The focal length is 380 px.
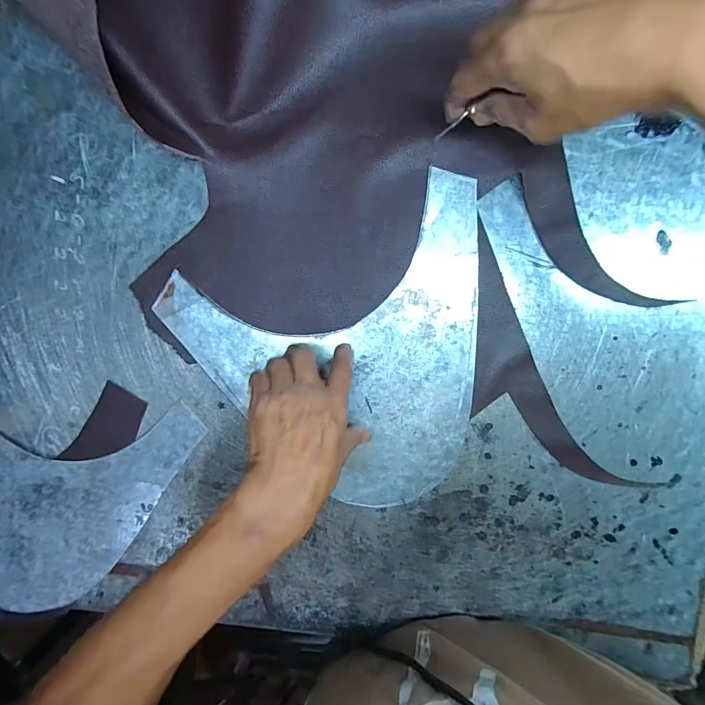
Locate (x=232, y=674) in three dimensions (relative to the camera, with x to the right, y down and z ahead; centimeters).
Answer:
(-41.5, 110.8, 128.5)

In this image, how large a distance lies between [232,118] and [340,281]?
0.565ft

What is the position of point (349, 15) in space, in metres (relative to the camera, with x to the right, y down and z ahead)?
(-0.003, -0.286, 0.324)

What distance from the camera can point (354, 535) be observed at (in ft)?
1.318

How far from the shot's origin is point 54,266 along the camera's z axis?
36.8cm

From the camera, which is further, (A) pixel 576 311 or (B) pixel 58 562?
(B) pixel 58 562

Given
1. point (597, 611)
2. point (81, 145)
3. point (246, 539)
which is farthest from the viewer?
point (597, 611)

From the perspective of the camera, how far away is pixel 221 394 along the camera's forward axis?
1.267 feet

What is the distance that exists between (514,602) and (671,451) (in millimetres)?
224

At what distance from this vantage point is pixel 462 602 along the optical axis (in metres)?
0.403

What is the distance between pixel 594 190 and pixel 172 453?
19.10 inches

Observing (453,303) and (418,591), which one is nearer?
(453,303)

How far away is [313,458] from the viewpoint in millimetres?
267

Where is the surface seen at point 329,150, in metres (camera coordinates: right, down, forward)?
(-0.022, -0.187, 0.352)

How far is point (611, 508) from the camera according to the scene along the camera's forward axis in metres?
0.387

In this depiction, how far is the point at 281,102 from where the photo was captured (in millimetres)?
342

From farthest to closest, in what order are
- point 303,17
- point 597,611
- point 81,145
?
1. point 597,611
2. point 81,145
3. point 303,17

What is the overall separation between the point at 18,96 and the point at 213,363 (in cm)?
29.6

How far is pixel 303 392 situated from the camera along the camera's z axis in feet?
0.957

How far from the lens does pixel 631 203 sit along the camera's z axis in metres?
0.354

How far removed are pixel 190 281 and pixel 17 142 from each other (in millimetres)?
198

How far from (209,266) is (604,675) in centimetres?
44.5

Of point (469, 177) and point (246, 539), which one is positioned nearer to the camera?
point (246, 539)
